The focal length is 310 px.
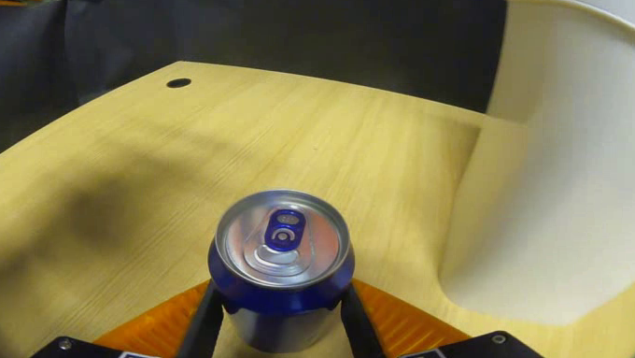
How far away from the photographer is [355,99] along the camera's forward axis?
1.548 ft

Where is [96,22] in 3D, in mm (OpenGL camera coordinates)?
(-471, 385, -434)

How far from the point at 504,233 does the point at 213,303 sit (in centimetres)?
15.5

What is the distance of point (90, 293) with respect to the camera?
177 millimetres

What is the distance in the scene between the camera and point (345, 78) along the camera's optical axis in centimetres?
51.7

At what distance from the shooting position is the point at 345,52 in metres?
0.469

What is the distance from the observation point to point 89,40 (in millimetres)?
459

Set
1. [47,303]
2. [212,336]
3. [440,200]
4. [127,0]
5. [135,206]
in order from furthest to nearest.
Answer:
[127,0] > [440,200] > [135,206] > [47,303] > [212,336]

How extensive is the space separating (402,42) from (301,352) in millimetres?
468

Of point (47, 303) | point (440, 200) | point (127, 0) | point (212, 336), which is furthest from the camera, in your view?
point (127, 0)

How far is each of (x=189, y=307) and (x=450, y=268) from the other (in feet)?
0.607

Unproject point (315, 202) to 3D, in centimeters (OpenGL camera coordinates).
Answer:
(-0.1, -1.1, -12.2)

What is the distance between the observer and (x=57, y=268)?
0.609 feet

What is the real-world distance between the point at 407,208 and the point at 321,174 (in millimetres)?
101

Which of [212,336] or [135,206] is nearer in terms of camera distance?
[212,336]

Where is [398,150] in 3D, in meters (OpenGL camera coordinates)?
(0.103, 0.039, -0.369)

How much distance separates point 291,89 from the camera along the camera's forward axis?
1.616 ft

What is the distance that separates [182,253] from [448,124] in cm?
41.1

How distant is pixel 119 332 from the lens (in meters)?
0.081

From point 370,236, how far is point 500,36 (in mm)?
378

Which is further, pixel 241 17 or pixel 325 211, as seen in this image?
pixel 241 17

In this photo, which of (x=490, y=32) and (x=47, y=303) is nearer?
(x=47, y=303)

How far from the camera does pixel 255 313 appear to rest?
10.1 centimetres
